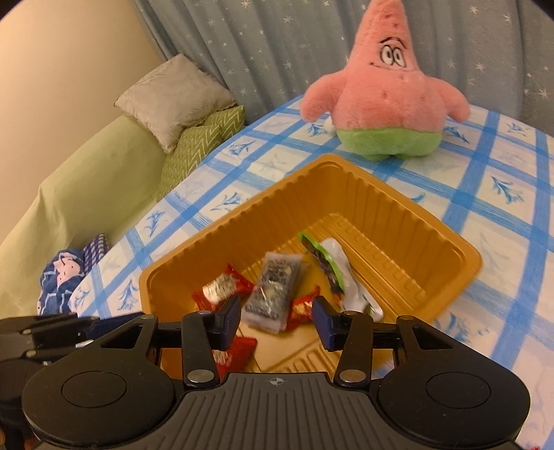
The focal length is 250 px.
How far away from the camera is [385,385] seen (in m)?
0.052

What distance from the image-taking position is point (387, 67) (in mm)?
247

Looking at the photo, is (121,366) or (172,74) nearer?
(121,366)

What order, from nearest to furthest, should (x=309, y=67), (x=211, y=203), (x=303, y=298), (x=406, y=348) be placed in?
(x=406, y=348) < (x=303, y=298) < (x=211, y=203) < (x=309, y=67)

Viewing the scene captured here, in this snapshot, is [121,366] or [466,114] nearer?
[121,366]

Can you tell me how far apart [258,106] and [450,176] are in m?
0.988

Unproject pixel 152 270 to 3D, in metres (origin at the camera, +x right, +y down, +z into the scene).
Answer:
(-0.140, 0.035, 0.267)

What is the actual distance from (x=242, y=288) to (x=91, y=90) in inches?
56.93

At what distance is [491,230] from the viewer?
22.1 cm

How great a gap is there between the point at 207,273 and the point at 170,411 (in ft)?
0.839

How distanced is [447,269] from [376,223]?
9.4 cm

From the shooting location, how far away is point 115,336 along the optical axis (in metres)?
0.070

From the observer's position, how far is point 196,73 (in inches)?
40.66

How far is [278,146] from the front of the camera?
465 millimetres

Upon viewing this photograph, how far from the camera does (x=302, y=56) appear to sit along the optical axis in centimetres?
67.7

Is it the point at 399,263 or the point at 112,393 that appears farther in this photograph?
the point at 399,263

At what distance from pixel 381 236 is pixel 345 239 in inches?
1.82

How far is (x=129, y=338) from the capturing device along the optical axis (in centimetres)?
7.5

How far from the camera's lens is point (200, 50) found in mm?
951

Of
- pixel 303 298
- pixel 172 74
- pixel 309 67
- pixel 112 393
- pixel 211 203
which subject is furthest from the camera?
pixel 172 74

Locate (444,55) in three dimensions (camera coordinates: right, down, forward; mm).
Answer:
(398, -436, 398)

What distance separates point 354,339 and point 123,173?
4.144ft

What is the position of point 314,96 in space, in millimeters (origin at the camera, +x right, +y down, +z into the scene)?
(50, -191, 306)
